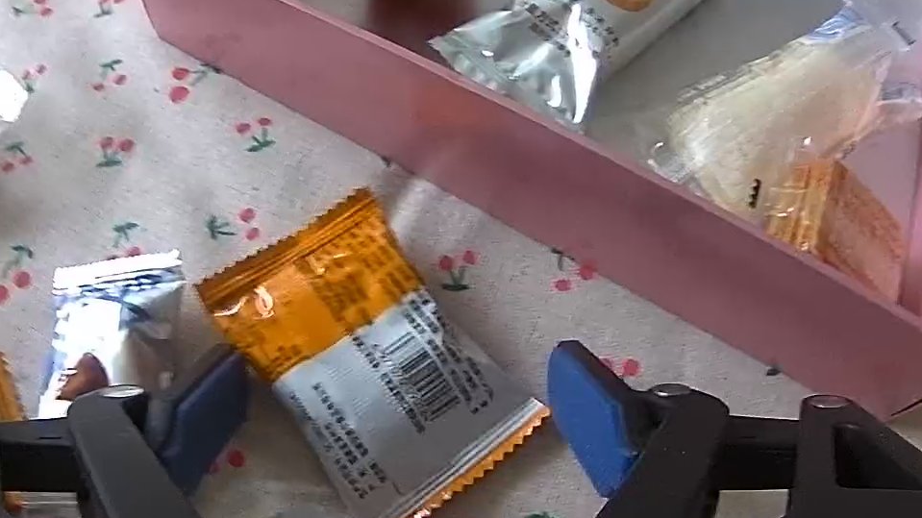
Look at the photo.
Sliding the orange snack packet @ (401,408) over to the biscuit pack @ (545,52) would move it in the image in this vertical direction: up.
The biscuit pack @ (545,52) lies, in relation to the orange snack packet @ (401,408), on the right side of it in the image.
